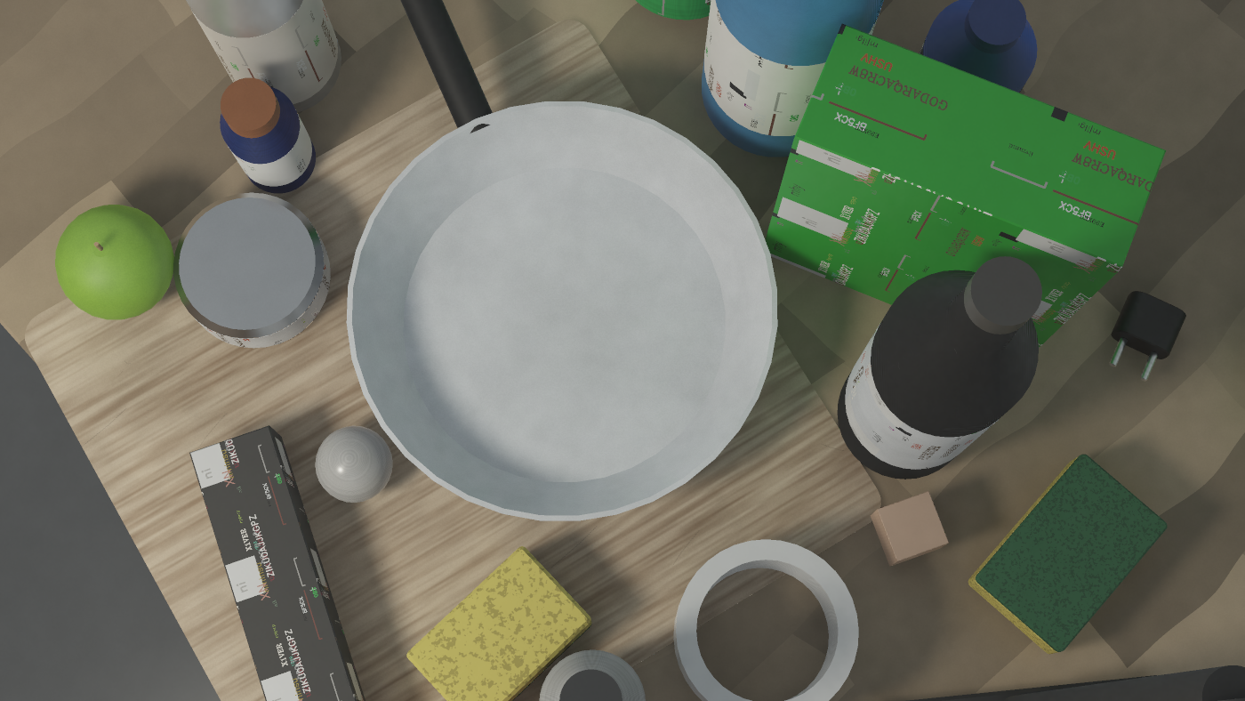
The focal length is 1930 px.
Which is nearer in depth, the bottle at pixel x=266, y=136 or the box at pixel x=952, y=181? The box
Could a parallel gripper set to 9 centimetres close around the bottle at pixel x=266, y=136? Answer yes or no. Yes
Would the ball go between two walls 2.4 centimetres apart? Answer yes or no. No
